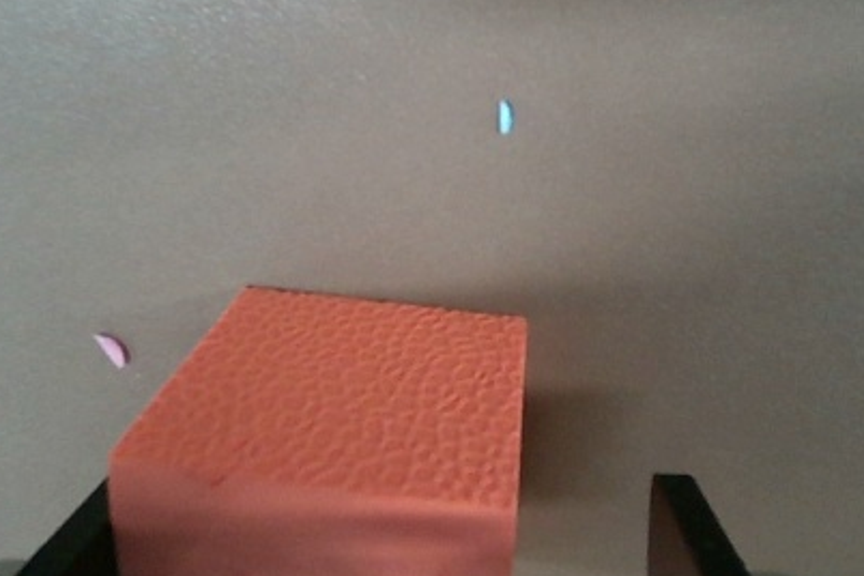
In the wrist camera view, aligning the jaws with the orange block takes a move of 1.0 cm left and 2.6 cm up.
